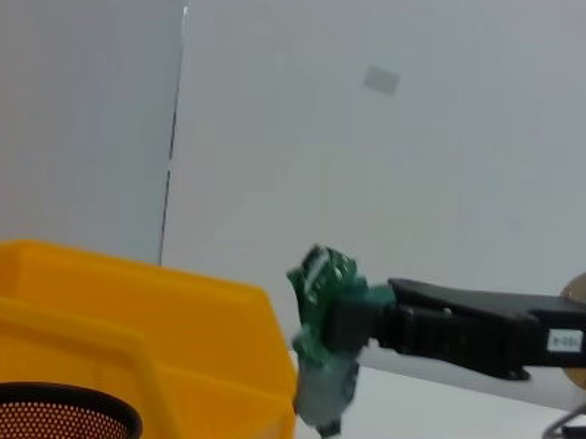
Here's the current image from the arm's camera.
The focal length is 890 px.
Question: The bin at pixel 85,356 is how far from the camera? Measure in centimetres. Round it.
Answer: approx. 43 cm

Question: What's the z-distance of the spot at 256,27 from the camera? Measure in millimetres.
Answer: approx. 841 mm

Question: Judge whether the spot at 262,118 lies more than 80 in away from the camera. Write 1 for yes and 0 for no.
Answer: 0

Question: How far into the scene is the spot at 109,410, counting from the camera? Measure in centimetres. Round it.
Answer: approx. 37 cm

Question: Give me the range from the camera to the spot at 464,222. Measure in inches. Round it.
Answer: approx. 32 in

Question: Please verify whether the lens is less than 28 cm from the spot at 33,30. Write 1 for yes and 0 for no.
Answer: 0

